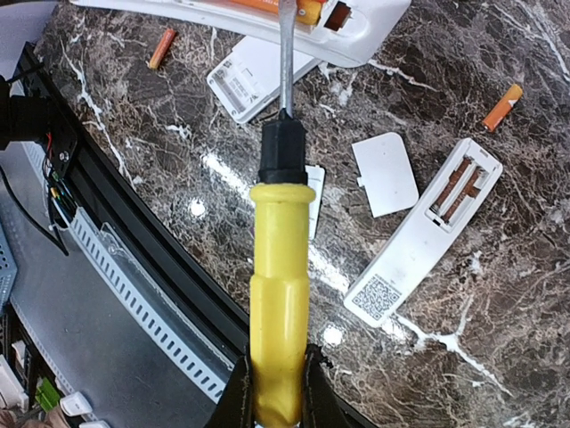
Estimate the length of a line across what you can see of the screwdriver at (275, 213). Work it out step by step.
True span ≈ 1.5 cm
Endpoints: (255, 213), (308, 213)
Apparent span = 308 − 255 = 53 px
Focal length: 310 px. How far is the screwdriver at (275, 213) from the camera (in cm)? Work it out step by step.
Distance from the camera = focal length × true span / apparent span = 310 × 1.5 / 53 = 8.8 cm
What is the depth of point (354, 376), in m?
0.240
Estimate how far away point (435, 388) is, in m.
0.215
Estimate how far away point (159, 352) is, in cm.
31.4
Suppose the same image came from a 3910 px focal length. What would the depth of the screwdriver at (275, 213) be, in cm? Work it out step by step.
Distance from the camera = focal length × true span / apparent span = 3910 × 1.5 / 53 = 110.7 cm
